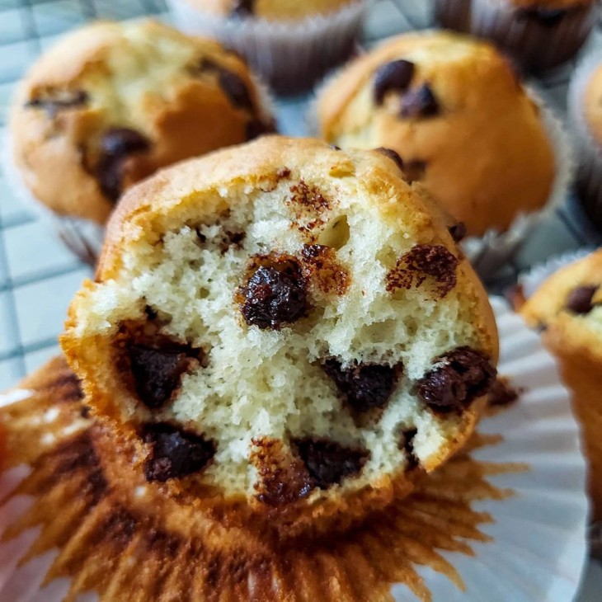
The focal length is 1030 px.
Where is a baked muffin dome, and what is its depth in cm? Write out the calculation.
Pixel: (283, 328)
Opposite edges: (75, 298), (494, 361)
Apparent span = √((494 - 75)² + (361 - 298)²) = 424 px
Real span ≈ 6.3 cm
Depth = focal length × real span / apparent span = 1030 × 6.3 / 424 = 15.3 cm
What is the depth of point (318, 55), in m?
0.276
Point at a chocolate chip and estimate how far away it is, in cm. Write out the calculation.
Pixel: (457, 379)
Opposite edges: (422, 399), (489, 361)
Apparent span = √((489 - 422)² + (399 - 361)²) = 77 px
Real span ≈ 1.1 cm
Depth = focal length × real span / apparent span = 1030 × 1.1 / 77 = 14.7 cm
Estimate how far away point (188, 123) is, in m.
0.213
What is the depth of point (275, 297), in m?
0.148
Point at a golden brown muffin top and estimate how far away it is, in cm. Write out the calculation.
Pixel: (126, 111)
Opposite edges: (15, 148), (247, 69)
Apparent span = √((247 - 15)² + (148 - 69)²) = 245 px
Real span ≈ 5.1 cm
Depth = focal length × real span / apparent span = 1030 × 5.1 / 245 = 21.4 cm
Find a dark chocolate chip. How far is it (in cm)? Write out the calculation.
Pixel: (364, 383)
Opposite edges: (324, 371), (394, 389)
Apparent span = √((394 - 324)² + (389 - 371)²) = 72 px
Real span ≈ 1.1 cm
Depth = focal length × real span / apparent span = 1030 × 1.1 / 72 = 15.7 cm
